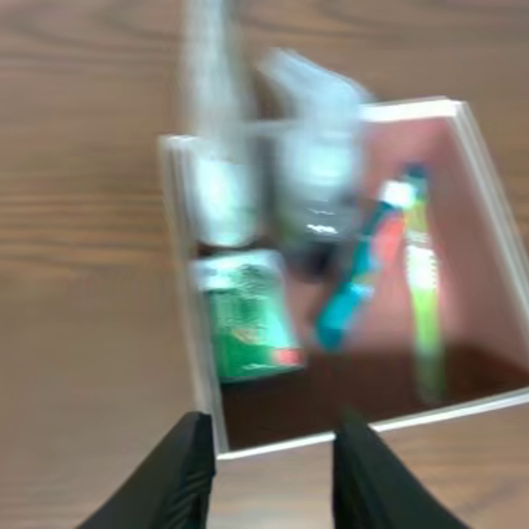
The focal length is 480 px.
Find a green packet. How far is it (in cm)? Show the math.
Position in the image: (238, 278)
Edge pixels: (234, 253), (263, 376)
Apparent span = √((263 - 234)² + (376 - 253)²) = 126 px
Real span ≈ 8.6 cm
Distance = focal length × real span / apparent span = 480 × 8.6 / 126 = 32.8 cm
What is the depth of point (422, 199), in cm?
37.6
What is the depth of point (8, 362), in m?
0.34
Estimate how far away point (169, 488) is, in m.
0.06
